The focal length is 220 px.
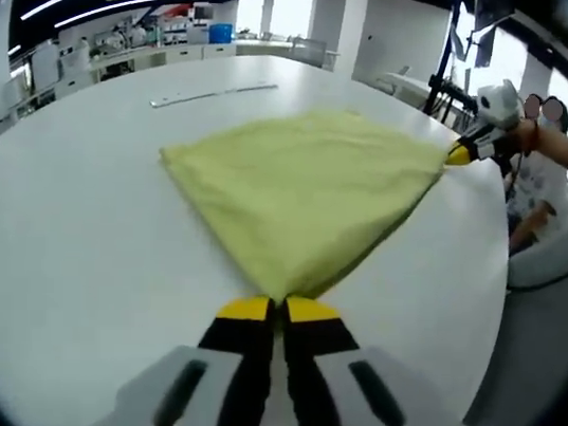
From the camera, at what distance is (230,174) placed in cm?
20.4

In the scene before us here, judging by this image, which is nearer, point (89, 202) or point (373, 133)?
point (89, 202)

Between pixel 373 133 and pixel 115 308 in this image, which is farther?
pixel 373 133

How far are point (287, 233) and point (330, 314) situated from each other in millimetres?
76

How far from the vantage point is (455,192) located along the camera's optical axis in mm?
261

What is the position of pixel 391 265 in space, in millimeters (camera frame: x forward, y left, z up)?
(161, -86, -43)

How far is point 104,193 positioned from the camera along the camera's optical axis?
16.9 cm

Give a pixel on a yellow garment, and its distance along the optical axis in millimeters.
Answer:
(309,187), 204 millimeters

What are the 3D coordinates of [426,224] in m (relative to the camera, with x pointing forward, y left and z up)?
(0.202, -0.151, -0.014)

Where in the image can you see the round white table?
(55, 229)

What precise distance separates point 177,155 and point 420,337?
282mm

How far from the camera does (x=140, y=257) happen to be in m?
0.14

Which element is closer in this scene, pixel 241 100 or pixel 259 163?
pixel 259 163

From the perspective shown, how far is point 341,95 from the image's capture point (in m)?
0.52

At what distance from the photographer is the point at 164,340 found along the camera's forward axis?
0.10m

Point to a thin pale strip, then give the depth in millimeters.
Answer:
(214,95), 403 millimeters

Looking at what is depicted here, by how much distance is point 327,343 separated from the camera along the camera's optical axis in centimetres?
7.3

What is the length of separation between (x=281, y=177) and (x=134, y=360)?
192 millimetres

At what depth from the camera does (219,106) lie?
1.155 feet

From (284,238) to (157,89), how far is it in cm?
53.3
